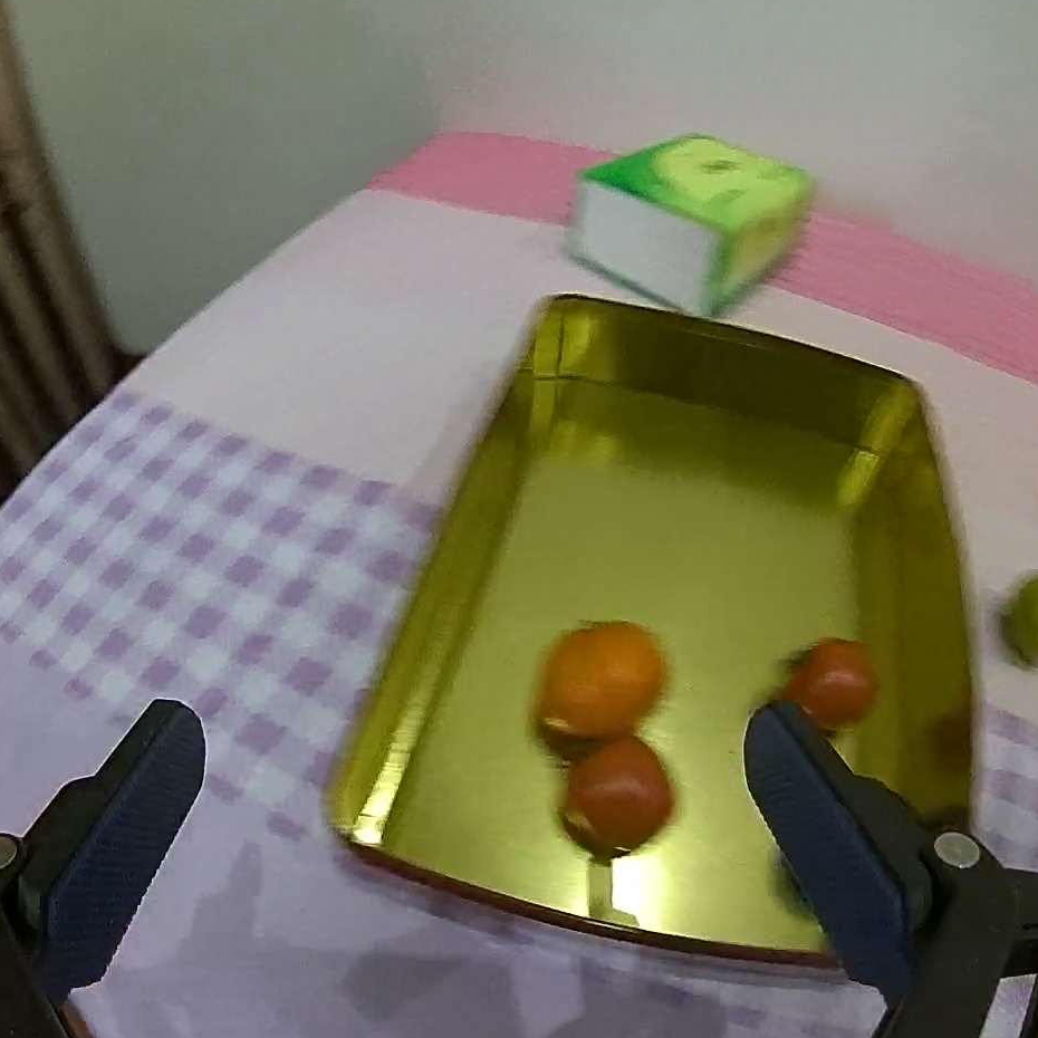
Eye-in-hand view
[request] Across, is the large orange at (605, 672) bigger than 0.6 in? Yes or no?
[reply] Yes.
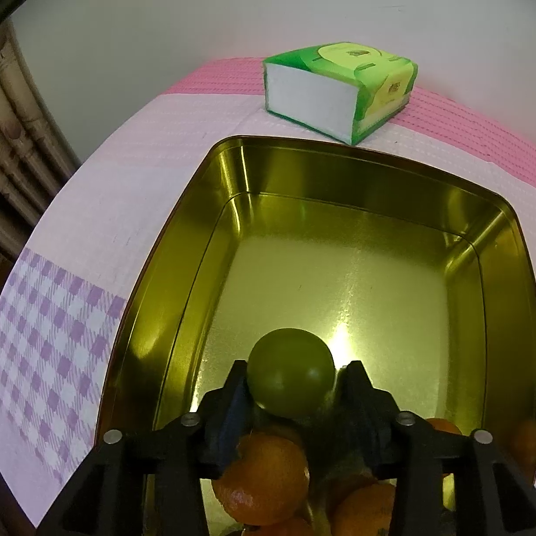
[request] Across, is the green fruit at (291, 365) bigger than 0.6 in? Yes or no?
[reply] Yes.
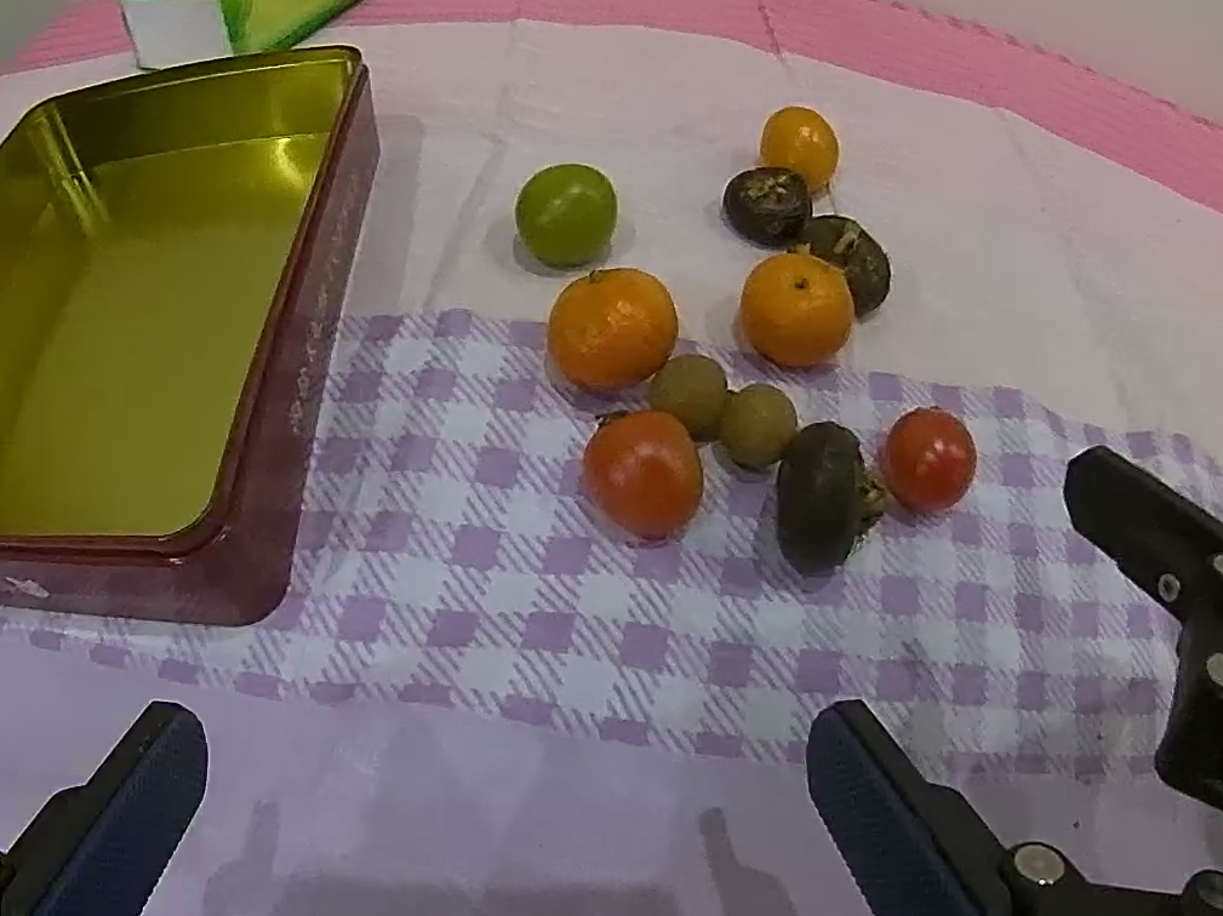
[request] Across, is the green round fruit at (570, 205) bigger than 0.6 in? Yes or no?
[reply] Yes.
